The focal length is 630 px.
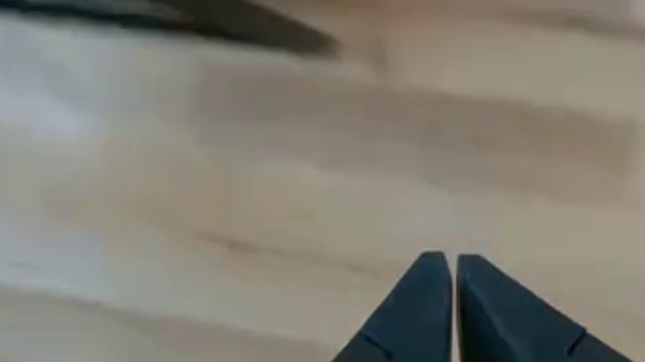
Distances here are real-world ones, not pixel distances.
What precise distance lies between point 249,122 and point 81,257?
0.125 m

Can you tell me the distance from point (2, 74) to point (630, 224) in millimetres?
341

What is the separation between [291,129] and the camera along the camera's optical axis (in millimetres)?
325

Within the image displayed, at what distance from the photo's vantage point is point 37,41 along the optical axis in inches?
14.18

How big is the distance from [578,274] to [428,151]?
0.095 metres

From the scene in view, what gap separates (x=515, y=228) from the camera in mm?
298

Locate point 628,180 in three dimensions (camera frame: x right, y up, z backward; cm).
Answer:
(14.4, 0.0, -28.0)

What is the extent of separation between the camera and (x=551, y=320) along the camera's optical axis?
7.6cm

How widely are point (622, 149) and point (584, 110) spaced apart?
2.6 centimetres

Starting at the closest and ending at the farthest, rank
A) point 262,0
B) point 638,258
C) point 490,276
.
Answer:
point 490,276 → point 638,258 → point 262,0

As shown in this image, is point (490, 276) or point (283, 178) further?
point (283, 178)

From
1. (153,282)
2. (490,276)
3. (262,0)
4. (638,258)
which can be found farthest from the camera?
(153,282)

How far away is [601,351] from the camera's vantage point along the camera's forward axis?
68 mm

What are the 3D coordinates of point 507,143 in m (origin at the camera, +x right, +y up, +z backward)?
(0.089, 0.018, -0.295)

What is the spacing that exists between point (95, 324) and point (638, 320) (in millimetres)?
290

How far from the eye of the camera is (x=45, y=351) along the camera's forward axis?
1.257 feet

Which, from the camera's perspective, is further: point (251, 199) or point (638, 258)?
point (251, 199)

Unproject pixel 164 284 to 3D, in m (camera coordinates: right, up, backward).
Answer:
(-0.084, -0.056, -0.356)

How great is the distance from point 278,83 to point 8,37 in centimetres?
15.6

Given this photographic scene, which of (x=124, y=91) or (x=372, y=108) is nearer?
(x=372, y=108)

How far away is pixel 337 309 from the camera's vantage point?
1.080 feet

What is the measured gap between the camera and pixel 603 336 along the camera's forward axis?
29.2cm

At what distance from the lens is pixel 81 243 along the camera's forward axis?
36.8cm
